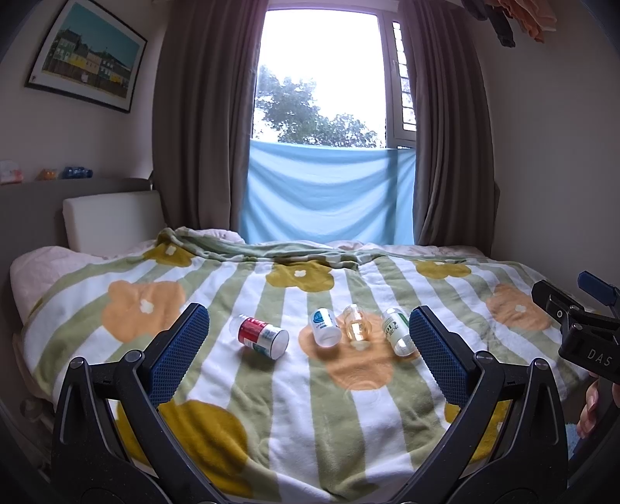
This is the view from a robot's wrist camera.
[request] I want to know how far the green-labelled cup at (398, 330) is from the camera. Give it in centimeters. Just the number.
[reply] 45.1
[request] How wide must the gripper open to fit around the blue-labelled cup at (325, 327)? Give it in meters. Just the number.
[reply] 0.055
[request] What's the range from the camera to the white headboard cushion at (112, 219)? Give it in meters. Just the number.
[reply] 0.773
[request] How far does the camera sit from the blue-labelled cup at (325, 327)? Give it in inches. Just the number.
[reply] 19.1
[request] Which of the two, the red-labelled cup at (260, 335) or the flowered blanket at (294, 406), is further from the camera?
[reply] red-labelled cup
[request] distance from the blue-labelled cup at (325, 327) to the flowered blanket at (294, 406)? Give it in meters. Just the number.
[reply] 0.197
